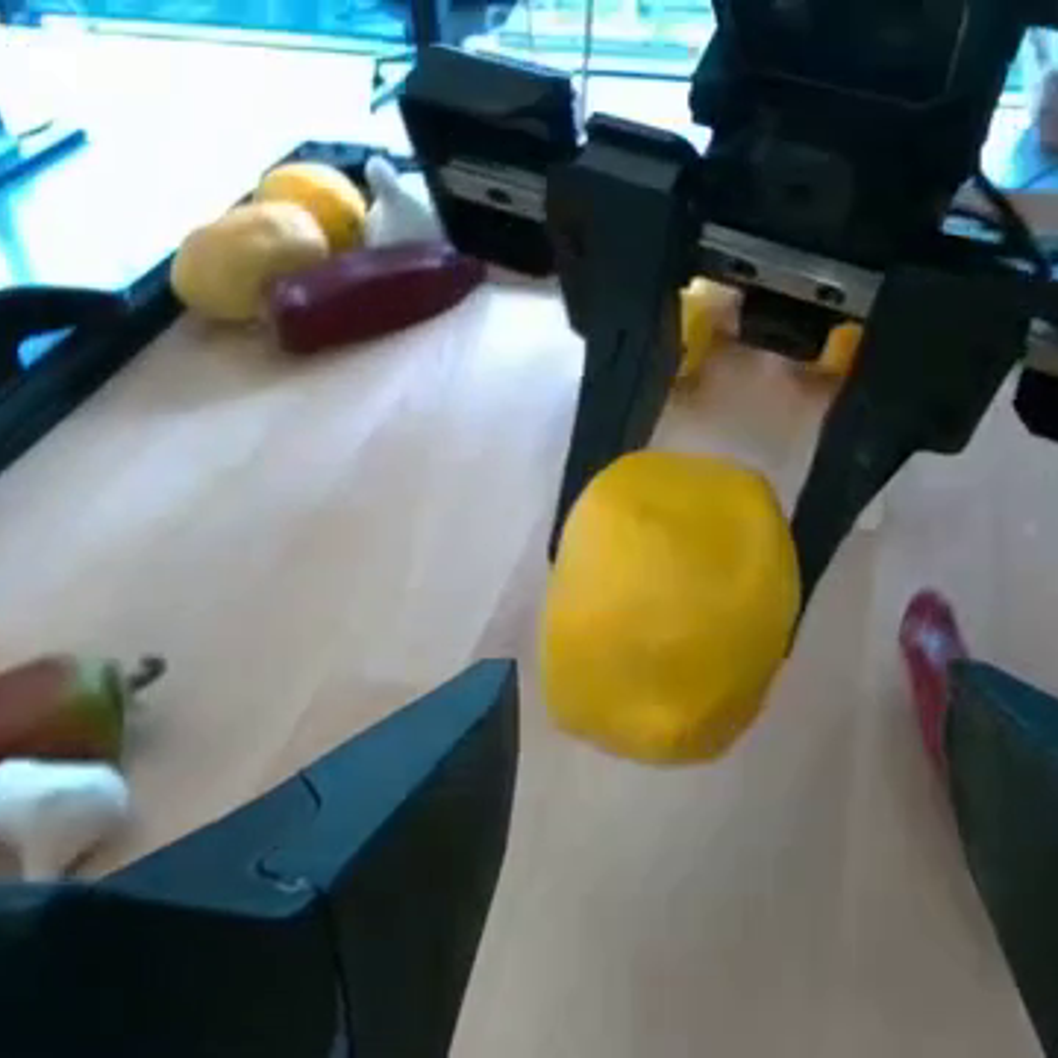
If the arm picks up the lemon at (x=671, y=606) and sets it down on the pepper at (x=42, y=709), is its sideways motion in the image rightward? no
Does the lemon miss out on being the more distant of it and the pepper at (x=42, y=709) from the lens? yes
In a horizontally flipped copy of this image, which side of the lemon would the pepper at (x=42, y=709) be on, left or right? right
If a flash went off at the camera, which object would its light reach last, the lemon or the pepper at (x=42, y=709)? the pepper
